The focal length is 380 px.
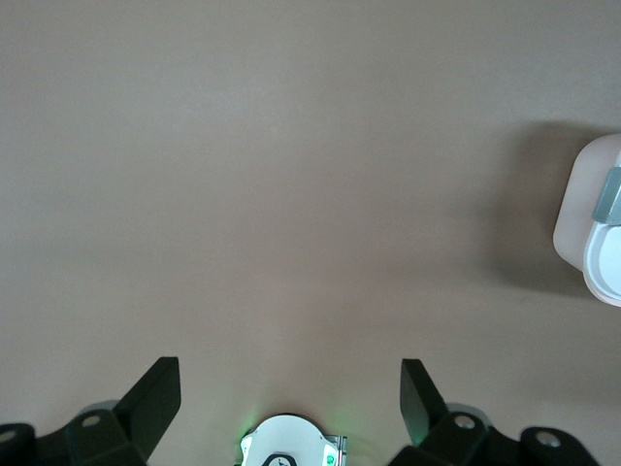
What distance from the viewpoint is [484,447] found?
0.097 meters

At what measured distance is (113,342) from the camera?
71.6cm

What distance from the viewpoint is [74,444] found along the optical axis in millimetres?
96

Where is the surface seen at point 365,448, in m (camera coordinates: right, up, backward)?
(0.100, -0.408, -0.724)

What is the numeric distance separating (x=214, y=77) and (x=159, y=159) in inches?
6.42

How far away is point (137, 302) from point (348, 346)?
0.396 metres

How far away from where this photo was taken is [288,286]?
657 millimetres

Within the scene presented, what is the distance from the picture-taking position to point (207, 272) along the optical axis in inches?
26.14

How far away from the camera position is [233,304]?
2.212 ft

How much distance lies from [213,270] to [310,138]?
11.09 inches

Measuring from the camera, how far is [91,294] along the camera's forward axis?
69.5 centimetres

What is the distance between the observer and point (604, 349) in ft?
2.072

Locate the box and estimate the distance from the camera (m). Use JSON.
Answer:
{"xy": [594, 229], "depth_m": 0.440}

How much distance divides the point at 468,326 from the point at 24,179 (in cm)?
81.3

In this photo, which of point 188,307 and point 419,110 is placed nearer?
point 419,110

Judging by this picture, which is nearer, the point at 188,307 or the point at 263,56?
the point at 263,56

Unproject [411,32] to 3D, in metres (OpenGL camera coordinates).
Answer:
(0.144, 0.299, -0.545)

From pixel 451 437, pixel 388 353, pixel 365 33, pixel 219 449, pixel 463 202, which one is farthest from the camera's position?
pixel 219 449
